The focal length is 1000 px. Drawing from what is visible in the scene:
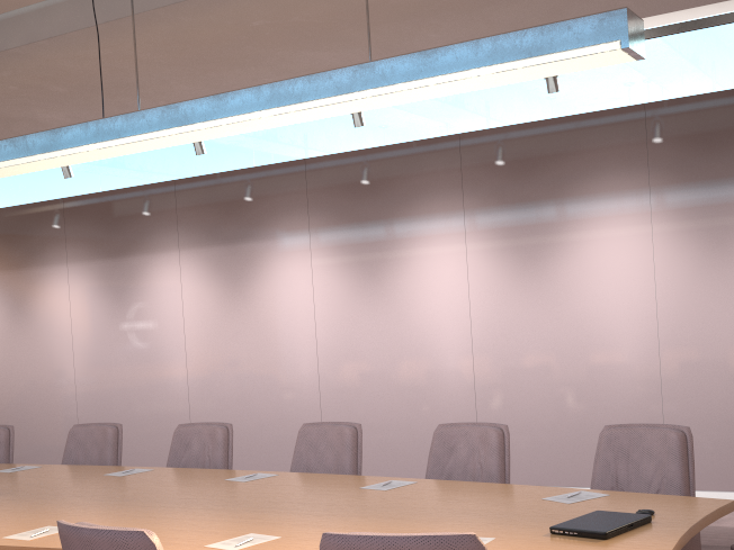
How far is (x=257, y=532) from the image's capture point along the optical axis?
12.4ft

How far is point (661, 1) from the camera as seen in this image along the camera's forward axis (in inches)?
205

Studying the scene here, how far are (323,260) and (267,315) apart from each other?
81 centimetres

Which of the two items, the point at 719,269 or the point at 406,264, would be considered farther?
the point at 406,264

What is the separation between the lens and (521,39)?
359 cm

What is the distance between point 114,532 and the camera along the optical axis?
118 inches

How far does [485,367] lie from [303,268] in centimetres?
200

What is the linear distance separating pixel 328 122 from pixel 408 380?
2.57m

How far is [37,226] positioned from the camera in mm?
10943

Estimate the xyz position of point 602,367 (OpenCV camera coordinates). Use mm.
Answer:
(1825, 713, 7619)

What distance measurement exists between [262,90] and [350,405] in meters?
5.02

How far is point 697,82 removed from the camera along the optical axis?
7.60 meters

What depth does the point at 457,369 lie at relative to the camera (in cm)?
828

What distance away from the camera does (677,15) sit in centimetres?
750

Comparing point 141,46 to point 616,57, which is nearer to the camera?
point 616,57

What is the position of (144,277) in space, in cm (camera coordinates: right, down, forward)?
(-222, 3, 1013)

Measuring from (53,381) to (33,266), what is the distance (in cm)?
127

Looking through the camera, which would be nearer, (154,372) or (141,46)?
(141,46)

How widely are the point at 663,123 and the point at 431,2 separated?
119 inches

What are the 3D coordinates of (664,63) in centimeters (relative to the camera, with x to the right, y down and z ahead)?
(231, -164, 773)

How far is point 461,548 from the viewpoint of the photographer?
8.53ft

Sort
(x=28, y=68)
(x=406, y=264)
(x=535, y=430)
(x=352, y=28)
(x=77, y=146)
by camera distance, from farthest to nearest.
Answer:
(x=406, y=264), (x=535, y=430), (x=28, y=68), (x=352, y=28), (x=77, y=146)

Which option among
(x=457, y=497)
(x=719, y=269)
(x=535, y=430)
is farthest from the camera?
(x=535, y=430)
